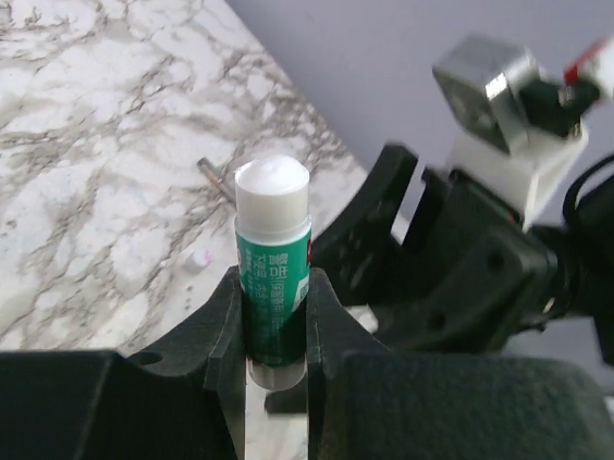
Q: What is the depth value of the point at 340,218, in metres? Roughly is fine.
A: 0.23 m
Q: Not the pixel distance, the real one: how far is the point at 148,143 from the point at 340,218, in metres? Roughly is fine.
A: 0.32 m
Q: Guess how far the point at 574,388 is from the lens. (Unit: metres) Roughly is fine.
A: 0.03 m
